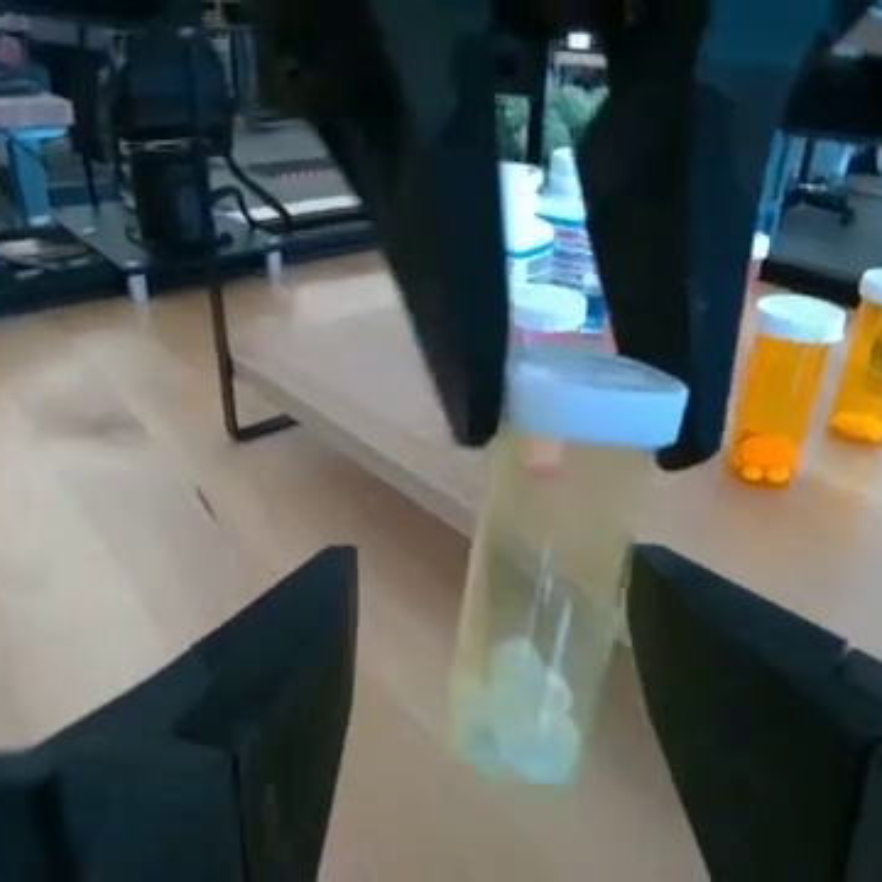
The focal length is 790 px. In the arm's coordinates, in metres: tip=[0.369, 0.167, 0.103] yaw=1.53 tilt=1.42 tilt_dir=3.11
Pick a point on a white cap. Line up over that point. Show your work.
White cap: at (591, 395)
Where the gripper would land: (511, 608)
Gap right in the image: about 0.010 m
Gap up in the image: about 0.003 m
Image right, in the arm's axes = (cos(yaw), sin(yaw)) = (cos(1.53), sin(1.53)) = (0.041, 0.999)
Image up, in the arm's axes = (-sin(yaw), cos(yaw)) = (-0.999, 0.041)
Move = gap right * image right + gap up * image up = 0.010 * (0.041, 0.999) + 0.003 * (-0.999, 0.041) = (-0.003, 0.010) m
Target = tip + move = (0.369, 0.167) + (-0.003, 0.010) = (0.366, 0.177) m
Length of the move = sqrt((-0.003)^2 + 0.010^2) = 0.010 m
Already lined up (within 0.02 m)? 0.010 < 0.02, so yes
